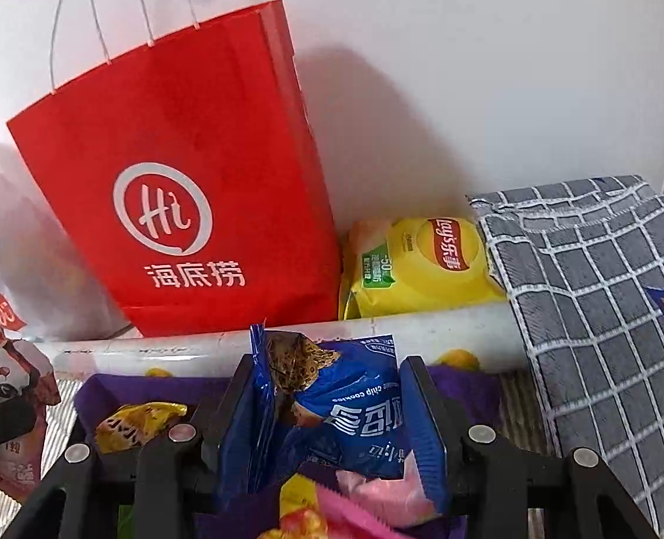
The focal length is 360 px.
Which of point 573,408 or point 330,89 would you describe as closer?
point 573,408

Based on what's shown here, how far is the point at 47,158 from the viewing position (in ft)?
0.672

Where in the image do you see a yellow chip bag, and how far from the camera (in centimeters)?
(419, 267), 31.8 centimeters

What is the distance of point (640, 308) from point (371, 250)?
256 mm

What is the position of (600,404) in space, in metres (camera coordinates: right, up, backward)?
(0.184, -0.092, -0.185)

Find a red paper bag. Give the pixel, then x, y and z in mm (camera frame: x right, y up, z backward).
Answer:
(184, 202), at (-103, 47, -236)

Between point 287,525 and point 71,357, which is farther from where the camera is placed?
point 71,357

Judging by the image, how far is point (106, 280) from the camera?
30.2cm

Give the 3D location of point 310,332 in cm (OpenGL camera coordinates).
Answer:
(-1.6, -4.8, -27.5)

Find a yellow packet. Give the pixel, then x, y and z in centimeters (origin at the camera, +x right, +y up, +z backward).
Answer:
[137, 422], at (-15.4, -12.1, -23.8)

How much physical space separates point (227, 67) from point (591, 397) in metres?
0.300

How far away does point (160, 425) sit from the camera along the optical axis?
0.251 meters

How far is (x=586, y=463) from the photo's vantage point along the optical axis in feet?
0.188

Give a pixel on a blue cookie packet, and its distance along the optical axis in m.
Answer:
(354, 414), 0.104 m

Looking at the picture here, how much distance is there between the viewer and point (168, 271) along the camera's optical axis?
287mm

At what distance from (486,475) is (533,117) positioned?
0.350 m

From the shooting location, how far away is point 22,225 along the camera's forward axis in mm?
266

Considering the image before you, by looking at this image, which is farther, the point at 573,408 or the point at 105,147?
the point at 105,147

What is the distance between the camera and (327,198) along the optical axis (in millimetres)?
336

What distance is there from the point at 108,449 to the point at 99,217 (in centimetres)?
18.3

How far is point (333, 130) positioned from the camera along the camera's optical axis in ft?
1.058

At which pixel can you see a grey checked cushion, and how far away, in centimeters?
[613,308], 23.1 centimeters
